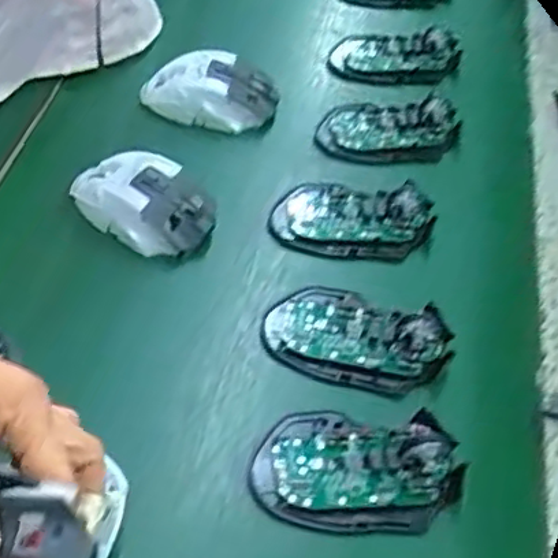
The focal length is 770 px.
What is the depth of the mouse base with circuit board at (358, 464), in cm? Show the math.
Opposite edges: (249, 468), (467, 468)
Physical size ≈ 12.3 cm
Size in the image = 467 - 249 = 218 px
Distance from the camera = focal length * physical size / size in the image = 770 * 12.3 / 218 = 43.4 cm
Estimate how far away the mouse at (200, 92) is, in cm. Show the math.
Opposite edges: (143, 84), (276, 111)
Physical size ≈ 11.5 cm
Size in the image = sqrt((276 - 143)^2 + (111 - 84)^2) = 136 px
Distance from the camera = focal length * physical size / size in the image = 770 * 11.5 / 136 = 65.1 cm
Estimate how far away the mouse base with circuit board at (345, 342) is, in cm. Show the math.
Opposite edges: (260, 325), (452, 357)
Physical size ≈ 12.5 cm
Size in the image = sqrt((452 - 260)^2 + (357 - 325)^2) = 195 px
Distance from the camera = focal length * physical size / size in the image = 770 * 12.5 / 195 = 49.4 cm
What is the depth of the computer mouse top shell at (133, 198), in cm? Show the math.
Opposite edges: (74, 204), (215, 205)
Physical size ≈ 10.4 cm
Size in the image = sqrt((215 - 74)^2 + (205 - 204)^2) = 141 px
Distance from the camera = focal length * physical size / size in the image = 770 * 10.4 / 141 = 56.8 cm
